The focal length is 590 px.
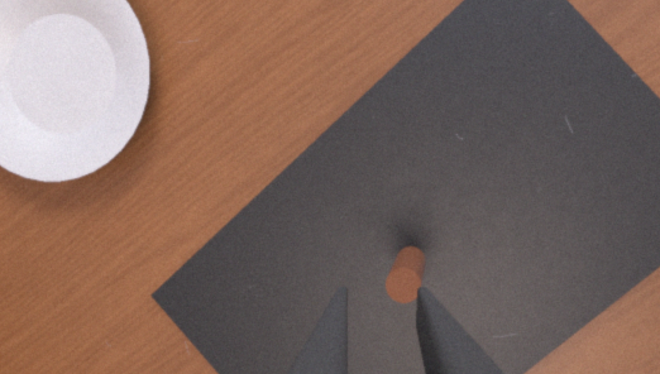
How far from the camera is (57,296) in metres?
0.45

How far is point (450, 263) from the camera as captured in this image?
0.38 m

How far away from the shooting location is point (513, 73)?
36.7cm

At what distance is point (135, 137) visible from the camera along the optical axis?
42.3 cm

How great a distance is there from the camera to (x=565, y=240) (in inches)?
14.49

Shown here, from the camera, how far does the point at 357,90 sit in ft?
1.28

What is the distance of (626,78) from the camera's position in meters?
0.35

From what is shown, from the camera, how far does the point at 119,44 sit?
0.41 metres
